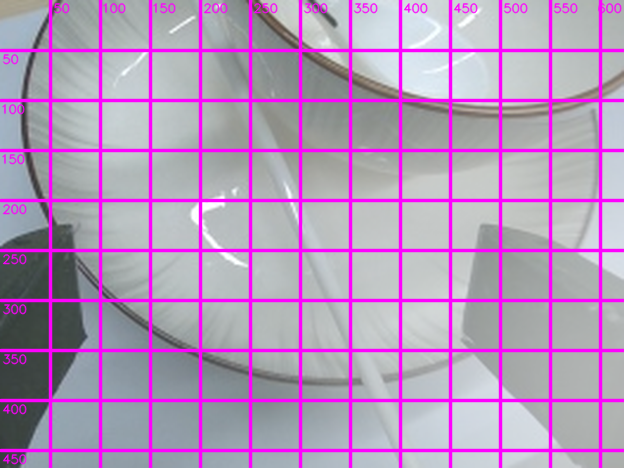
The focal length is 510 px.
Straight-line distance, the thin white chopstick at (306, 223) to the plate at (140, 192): 5.6 centimetres.
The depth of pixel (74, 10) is 16.7 centimetres.
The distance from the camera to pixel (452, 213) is 18.4 centimetres.
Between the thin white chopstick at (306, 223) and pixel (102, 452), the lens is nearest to pixel (102, 452).
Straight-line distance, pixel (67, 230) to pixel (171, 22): 13.1 centimetres.
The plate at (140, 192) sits 16.8 centimetres from the camera.
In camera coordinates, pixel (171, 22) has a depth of 19.3 centimetres.
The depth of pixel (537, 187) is 17.9 centimetres.
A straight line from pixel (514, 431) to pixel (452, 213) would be 7.2 centimetres long.
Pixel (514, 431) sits 16.8 centimetres from the camera.
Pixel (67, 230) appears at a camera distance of 8.9 centimetres.
